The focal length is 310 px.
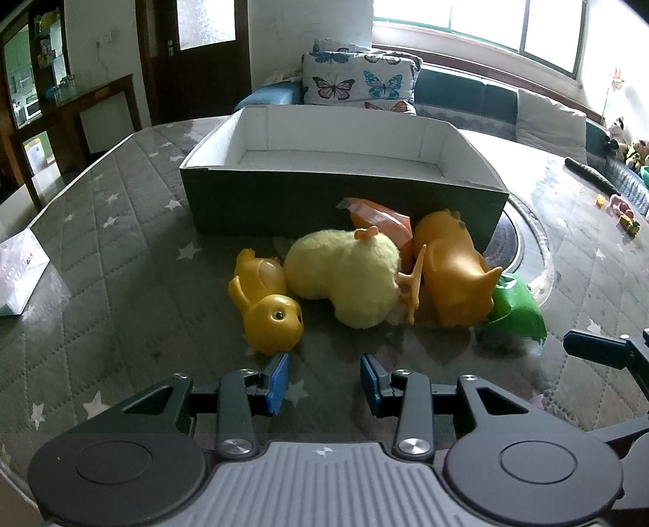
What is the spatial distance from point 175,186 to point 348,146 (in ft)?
0.78

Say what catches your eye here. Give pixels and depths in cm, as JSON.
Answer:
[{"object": "plush chick", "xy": [344, 280], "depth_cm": 17.6}, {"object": "box", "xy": [289, 195], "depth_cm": 23.4}]

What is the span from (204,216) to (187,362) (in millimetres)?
129

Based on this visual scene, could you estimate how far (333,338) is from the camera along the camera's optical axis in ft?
0.66

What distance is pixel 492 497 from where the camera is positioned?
0.04 meters

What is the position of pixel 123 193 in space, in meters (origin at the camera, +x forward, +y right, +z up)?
(0.368, -0.294, 0.108)

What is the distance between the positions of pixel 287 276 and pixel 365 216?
0.214ft

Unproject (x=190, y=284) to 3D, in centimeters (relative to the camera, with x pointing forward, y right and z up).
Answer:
(24.0, -11.3, -1.7)

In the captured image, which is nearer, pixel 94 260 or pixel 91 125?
pixel 94 260

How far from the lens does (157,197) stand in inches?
13.79

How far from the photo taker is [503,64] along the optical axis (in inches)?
70.66

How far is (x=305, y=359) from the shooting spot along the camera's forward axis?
190 mm

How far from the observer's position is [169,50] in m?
1.67

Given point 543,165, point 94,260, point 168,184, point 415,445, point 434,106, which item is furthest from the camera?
point 434,106

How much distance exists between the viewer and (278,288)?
0.610 feet

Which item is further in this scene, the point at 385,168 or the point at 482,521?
the point at 385,168

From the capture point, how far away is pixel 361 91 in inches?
54.99

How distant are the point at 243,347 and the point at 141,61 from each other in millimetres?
2411
